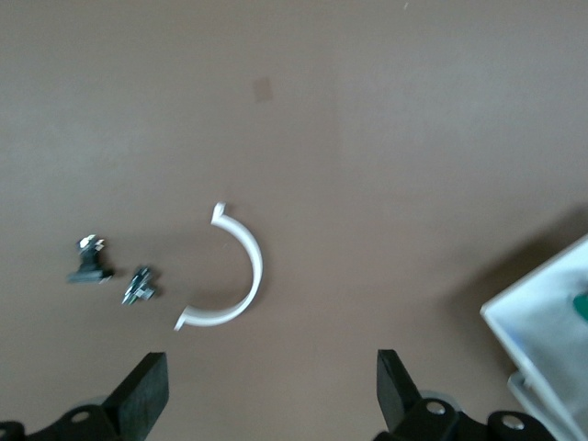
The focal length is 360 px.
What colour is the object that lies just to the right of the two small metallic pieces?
White
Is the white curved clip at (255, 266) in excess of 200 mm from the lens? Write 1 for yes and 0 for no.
1
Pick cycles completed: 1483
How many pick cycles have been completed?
1483 pick cycles
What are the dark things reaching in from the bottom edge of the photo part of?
Gripper
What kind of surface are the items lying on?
They are lying on a plain, smooth, brownish-grey surface.
